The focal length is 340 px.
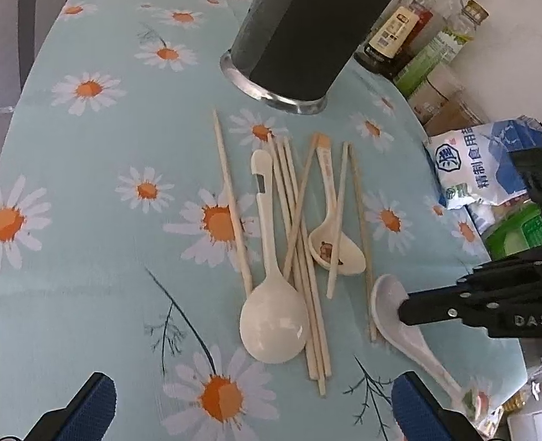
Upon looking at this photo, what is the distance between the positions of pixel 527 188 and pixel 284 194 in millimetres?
180

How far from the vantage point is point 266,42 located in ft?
0.91

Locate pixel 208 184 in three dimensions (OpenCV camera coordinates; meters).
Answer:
(-0.042, -0.025, 0.228)

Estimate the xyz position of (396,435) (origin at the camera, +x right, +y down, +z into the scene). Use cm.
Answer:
(8.4, 13.5, 17.9)

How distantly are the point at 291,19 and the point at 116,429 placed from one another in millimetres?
308

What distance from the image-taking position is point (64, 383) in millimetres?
126

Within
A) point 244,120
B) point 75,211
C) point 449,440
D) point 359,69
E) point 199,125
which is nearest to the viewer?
point 449,440

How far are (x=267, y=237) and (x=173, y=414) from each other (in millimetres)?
121

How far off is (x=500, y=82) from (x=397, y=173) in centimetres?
25.8

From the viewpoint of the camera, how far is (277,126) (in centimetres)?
29.8

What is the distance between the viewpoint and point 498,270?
0.671 ft

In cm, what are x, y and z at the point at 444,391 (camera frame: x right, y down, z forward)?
(13.4, 12.3, 21.2)

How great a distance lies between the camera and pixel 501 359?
26.9cm

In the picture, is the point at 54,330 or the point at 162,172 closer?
the point at 54,330

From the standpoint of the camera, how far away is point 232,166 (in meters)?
0.25

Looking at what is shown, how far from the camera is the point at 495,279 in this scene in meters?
0.20

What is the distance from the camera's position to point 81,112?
22.0 cm

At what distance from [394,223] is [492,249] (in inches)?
6.96

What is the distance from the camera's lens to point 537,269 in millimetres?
177

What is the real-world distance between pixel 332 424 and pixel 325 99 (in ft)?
1.01

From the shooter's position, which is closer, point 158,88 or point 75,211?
point 75,211

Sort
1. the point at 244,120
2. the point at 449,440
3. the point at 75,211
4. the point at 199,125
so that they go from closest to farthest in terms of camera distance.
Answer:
the point at 449,440 < the point at 75,211 < the point at 199,125 < the point at 244,120

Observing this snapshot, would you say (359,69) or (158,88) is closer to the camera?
(158,88)
